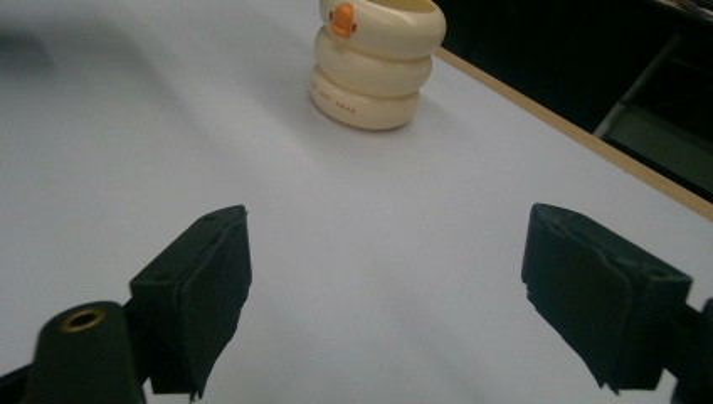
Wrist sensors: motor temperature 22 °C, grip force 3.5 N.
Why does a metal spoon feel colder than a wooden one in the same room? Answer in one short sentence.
Metal conducts heat away from your hand faster than wood does.
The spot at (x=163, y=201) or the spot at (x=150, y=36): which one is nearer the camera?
spot at (x=163, y=201)
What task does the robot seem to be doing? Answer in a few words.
Possibly reaching for the cream container
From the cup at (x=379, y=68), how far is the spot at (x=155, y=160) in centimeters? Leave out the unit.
17.3
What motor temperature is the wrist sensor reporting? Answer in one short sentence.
The motor temperature is 22 °C.
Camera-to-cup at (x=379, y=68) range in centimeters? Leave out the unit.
28.1
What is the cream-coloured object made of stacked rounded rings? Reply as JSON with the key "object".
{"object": "cup-like container with a duck face"}
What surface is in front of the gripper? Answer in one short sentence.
It is a plain white tabletop with a light wood-coloured edge.
